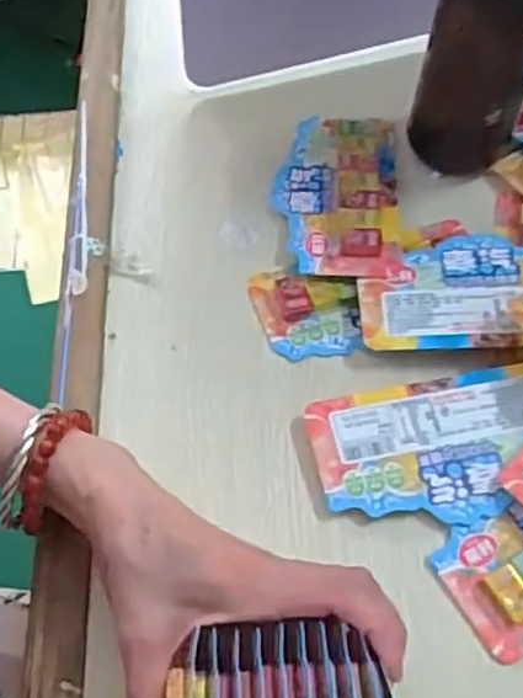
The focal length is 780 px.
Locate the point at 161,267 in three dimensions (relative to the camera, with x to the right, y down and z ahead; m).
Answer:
(-0.062, -0.050, 0.479)

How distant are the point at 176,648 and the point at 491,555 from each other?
0.553ft

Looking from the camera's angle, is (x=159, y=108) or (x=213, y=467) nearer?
(x=213, y=467)

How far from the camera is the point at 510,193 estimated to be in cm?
50.9

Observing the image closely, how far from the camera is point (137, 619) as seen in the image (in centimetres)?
32.3

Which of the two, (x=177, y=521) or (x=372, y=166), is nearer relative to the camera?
(x=177, y=521)

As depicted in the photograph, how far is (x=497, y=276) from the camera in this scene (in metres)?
0.461

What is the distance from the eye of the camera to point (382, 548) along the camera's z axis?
392mm

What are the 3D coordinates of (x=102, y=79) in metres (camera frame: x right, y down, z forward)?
(-0.112, -0.190, 0.553)

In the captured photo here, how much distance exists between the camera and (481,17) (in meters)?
0.417

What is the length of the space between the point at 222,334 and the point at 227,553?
0.151 meters

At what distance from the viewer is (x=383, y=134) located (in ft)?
1.732

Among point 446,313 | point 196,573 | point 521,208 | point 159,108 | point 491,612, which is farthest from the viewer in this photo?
point 159,108

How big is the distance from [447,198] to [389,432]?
0.574 ft

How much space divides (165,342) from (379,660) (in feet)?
0.718

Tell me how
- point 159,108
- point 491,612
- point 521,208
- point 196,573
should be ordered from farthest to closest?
point 159,108, point 521,208, point 491,612, point 196,573

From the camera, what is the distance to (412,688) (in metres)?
0.367

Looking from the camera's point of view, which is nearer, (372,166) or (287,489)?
(287,489)

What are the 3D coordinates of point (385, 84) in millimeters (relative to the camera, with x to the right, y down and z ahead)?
(85, -181, 541)

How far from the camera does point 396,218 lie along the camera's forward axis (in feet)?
1.601

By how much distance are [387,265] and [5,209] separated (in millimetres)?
1003

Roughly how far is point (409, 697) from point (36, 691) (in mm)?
174

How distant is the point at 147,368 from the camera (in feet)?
1.450
